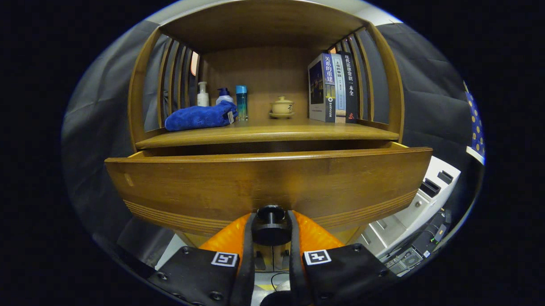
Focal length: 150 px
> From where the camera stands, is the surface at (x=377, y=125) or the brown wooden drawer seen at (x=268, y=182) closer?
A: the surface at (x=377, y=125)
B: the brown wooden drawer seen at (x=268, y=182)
B
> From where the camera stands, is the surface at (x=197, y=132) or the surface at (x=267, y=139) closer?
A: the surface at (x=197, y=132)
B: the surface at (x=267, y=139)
B
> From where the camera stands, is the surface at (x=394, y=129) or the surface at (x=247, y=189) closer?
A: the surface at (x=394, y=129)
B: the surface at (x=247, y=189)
B
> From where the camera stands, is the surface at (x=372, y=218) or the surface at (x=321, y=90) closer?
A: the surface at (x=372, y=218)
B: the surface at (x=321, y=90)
A
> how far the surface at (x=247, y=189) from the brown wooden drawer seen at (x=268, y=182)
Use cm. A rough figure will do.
2cm
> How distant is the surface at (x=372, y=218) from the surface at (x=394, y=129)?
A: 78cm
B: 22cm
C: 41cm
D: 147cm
B
